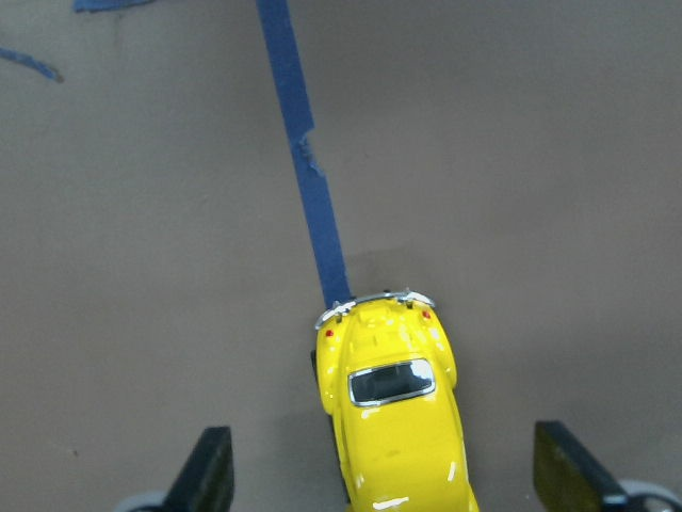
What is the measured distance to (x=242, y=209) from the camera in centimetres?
17.7

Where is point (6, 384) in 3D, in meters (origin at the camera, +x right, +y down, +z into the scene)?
(-0.125, 0.048, 0.184)

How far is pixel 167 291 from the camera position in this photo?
0.180 m

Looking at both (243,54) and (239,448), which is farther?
(239,448)

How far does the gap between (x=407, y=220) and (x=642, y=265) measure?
8.9 centimetres

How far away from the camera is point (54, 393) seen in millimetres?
185

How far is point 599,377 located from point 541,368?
0.074ft

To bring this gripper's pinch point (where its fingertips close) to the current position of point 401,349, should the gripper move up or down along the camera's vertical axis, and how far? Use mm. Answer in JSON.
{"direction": "up", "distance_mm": 27}

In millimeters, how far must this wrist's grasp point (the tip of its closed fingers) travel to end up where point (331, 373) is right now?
25

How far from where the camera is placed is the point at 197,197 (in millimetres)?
176

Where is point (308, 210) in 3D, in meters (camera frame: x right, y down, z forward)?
(-0.012, -0.016, 0.177)

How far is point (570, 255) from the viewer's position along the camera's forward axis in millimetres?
181

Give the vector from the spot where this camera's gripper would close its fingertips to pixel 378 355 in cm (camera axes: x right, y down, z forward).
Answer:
(0.0, -2.5, 0.1)

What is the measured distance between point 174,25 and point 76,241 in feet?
0.272

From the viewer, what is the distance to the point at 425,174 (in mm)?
176

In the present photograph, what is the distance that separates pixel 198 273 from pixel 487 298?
0.106 meters

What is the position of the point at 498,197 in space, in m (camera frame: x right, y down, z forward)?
(0.056, -0.021, 0.178)

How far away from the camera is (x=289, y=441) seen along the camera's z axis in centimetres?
19.0

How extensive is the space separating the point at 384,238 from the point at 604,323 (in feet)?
0.292

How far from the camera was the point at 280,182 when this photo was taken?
0.175 m

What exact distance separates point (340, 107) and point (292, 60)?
23 mm

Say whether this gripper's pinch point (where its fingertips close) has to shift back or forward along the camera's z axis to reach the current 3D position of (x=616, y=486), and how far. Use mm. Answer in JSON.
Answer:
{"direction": "back", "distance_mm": 50}

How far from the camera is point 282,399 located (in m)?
0.188
